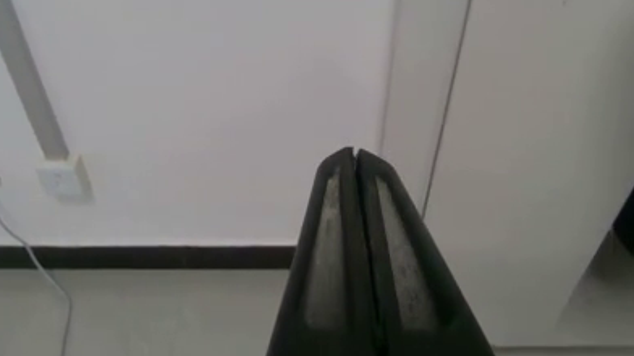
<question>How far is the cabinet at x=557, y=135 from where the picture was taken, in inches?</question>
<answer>19.4 inches</answer>
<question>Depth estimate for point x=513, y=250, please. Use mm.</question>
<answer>608 millimeters</answer>
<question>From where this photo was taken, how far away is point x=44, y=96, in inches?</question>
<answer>29.2 inches</answer>
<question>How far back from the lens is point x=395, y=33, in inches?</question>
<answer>27.0 inches</answer>
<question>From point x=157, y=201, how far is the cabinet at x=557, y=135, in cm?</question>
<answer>62.9 centimeters</answer>
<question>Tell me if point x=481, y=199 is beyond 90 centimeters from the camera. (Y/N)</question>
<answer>N</answer>
